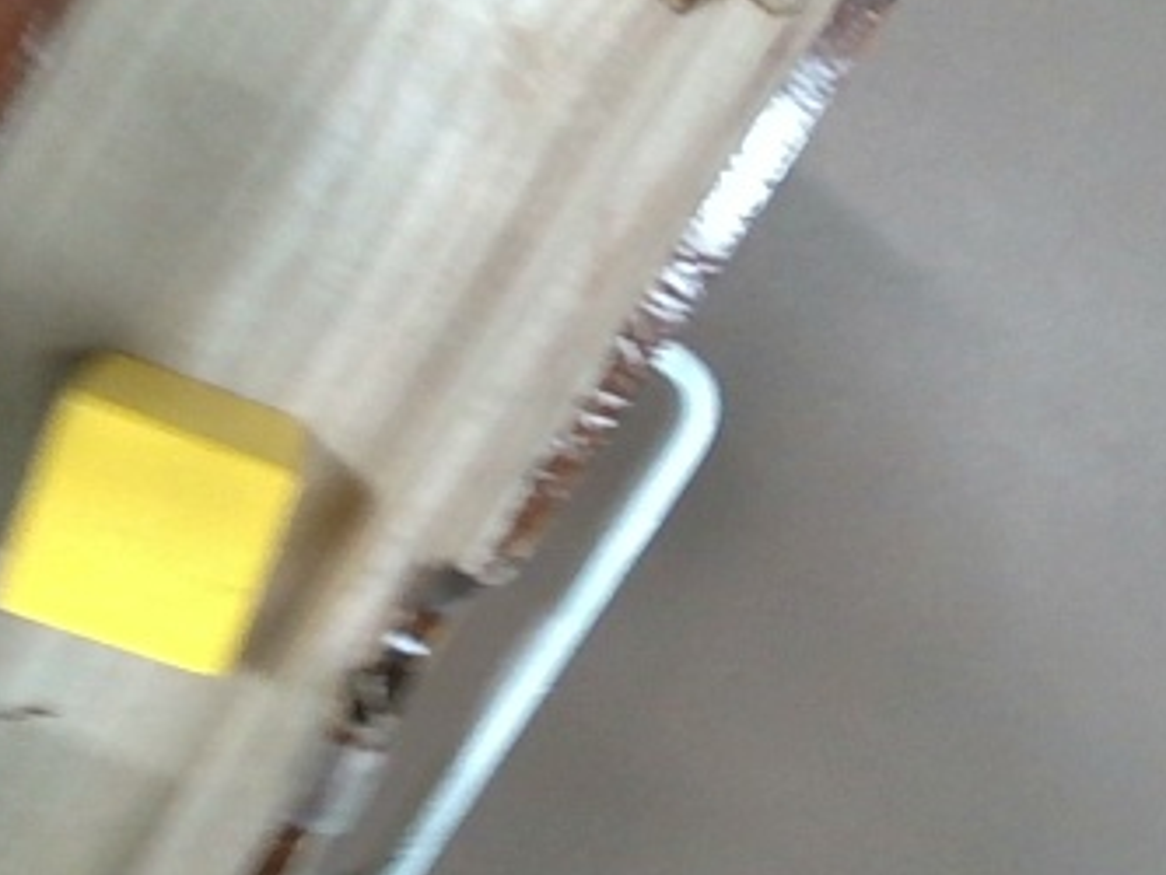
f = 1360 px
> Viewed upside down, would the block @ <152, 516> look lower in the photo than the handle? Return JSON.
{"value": "yes"}
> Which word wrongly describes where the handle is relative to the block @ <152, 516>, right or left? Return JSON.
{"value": "left"}
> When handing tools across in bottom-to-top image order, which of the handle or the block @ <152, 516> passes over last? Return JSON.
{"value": "the block"}
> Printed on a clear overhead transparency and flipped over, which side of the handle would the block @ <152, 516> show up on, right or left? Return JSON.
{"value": "right"}
